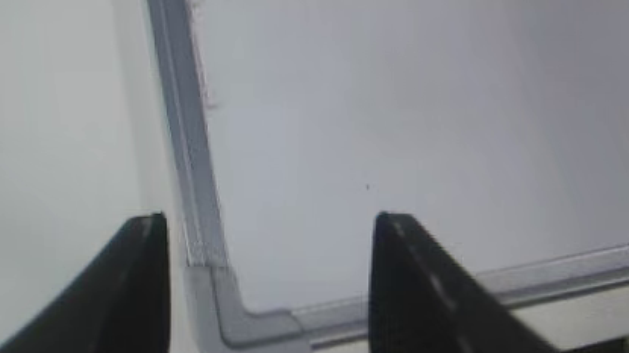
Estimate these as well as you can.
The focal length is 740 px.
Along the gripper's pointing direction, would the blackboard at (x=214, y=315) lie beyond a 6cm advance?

Yes

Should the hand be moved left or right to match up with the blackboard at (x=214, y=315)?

Left

